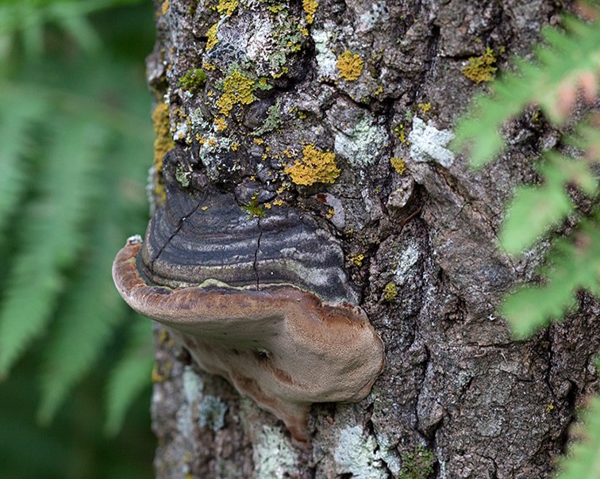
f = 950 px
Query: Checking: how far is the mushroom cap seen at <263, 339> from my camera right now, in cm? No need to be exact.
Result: 48
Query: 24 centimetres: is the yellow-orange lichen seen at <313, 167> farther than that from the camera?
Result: yep
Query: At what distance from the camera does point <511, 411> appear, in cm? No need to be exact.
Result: 48
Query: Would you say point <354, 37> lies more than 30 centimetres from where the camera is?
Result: yep
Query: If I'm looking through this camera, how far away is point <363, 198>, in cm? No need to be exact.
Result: 48
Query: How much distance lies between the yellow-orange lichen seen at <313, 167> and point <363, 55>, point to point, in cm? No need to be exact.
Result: 6
